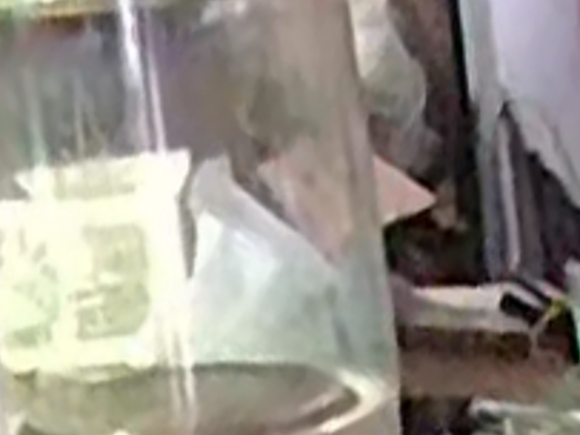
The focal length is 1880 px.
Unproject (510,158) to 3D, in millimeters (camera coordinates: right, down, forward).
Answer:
(234, -62, 2051)

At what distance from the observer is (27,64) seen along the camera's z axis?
0.581 metres

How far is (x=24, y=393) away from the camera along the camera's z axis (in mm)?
698

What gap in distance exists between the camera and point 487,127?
6.696 feet

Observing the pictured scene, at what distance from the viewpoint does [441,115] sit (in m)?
1.894

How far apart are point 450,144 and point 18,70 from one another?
1325mm

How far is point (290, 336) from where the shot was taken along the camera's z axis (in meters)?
0.686

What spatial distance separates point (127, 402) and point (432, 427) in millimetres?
112

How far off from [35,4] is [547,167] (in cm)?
158.9

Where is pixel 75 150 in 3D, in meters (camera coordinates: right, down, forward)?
(-0.078, -0.025, 0.681)

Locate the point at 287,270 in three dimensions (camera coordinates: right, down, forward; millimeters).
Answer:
(-1, 19, 691)

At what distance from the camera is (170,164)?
0.697 meters

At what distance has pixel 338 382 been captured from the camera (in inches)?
25.35

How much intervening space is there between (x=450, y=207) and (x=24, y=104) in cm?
137.5

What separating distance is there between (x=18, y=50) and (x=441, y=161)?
1.342m

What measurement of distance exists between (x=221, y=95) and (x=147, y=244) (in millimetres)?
71

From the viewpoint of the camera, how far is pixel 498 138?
2.035m

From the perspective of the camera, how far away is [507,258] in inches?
82.85
